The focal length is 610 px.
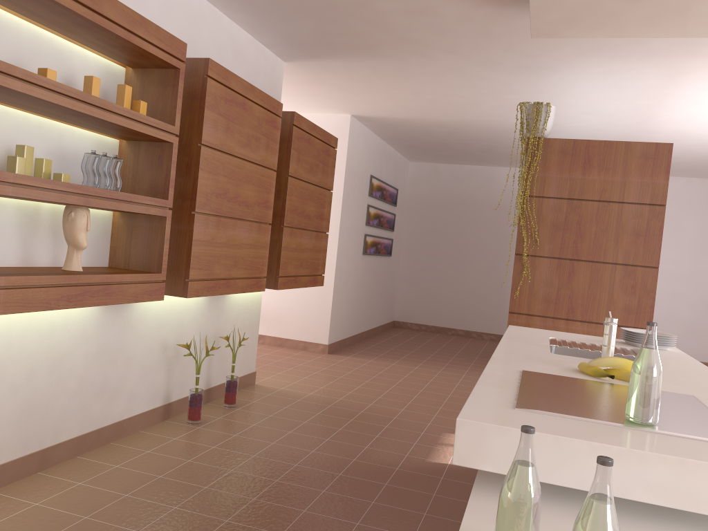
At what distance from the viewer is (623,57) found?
3.86 m

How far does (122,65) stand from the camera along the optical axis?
113 inches

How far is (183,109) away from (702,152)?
5.66 meters

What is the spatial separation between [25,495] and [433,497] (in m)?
1.76

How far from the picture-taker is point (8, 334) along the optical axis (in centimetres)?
250

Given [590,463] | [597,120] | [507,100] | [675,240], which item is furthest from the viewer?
[675,240]

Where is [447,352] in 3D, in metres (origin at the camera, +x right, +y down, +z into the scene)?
(1.11, 1.04, 7.29)

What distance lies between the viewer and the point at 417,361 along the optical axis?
257 inches

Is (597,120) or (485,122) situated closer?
(597,120)

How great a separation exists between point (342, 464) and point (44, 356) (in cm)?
154

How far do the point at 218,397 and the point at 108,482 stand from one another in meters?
1.56

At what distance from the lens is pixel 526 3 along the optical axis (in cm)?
322

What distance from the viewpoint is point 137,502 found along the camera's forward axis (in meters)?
2.53

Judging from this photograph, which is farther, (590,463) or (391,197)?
(391,197)

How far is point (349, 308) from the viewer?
700 cm

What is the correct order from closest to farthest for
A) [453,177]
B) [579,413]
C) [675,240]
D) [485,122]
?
1. [579,413]
2. [485,122]
3. [675,240]
4. [453,177]

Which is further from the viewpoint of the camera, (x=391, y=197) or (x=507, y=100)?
(x=391, y=197)

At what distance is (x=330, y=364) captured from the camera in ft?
19.3

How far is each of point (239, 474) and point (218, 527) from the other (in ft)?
1.80

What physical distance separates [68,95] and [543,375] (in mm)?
1885

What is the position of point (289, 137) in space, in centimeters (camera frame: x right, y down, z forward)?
(-43, -85, 410)

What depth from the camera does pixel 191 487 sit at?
2.73 m

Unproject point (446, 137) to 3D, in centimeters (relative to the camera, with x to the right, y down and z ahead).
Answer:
(106, -147, 706)
